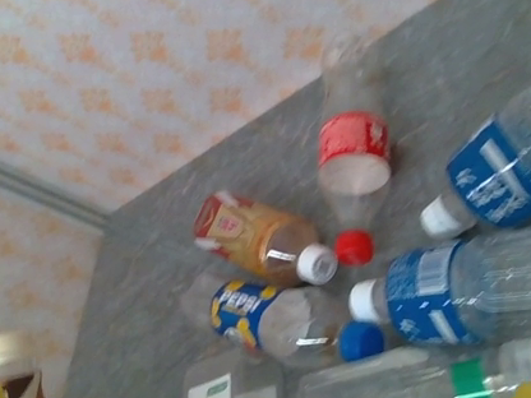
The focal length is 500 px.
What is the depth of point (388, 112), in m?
0.48
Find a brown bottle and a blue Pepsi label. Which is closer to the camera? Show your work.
Brown bottle: pixel (268, 241), depth ≈ 43.9 cm
Blue Pepsi label: pixel (503, 190), depth ≈ 30.5 cm
Comparison: 30.5 < 43.9
Answer: blue Pepsi label
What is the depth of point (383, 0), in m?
0.52
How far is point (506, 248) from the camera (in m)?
0.28
